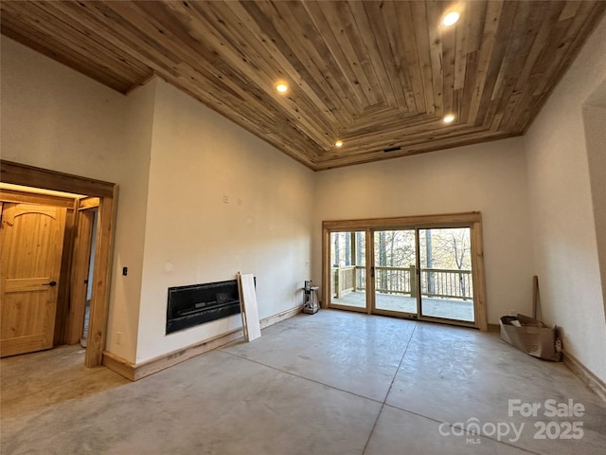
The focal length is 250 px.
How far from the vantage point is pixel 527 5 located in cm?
206

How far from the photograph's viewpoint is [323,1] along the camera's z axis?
2.04 metres

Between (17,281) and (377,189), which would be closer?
(17,281)

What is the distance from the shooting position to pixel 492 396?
2.44m

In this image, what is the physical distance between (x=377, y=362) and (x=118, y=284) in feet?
11.1

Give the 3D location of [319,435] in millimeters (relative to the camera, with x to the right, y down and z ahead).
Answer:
(128, 1602, 1911)

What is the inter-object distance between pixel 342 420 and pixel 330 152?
15.0 feet

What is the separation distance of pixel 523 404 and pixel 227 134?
4842 millimetres

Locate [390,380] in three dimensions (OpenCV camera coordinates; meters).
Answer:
(0.96, 1.68, 2.72)

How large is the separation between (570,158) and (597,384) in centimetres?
240

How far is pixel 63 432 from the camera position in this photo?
6.25 ft

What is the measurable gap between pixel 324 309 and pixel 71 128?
217 inches

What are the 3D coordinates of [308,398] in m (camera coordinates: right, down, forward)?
(0.05, 1.64, 2.38)

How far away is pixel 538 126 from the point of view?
12.4ft

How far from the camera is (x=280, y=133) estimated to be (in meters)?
4.44

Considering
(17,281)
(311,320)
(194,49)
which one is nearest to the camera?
(194,49)

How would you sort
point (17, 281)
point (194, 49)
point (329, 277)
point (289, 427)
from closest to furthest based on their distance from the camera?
point (289, 427)
point (194, 49)
point (17, 281)
point (329, 277)

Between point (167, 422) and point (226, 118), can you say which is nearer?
point (167, 422)

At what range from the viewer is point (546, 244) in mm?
3705

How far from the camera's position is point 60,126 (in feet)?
9.23

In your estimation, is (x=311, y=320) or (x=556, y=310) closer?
(x=556, y=310)

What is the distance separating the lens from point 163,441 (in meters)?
1.84

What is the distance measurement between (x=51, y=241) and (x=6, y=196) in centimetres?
75
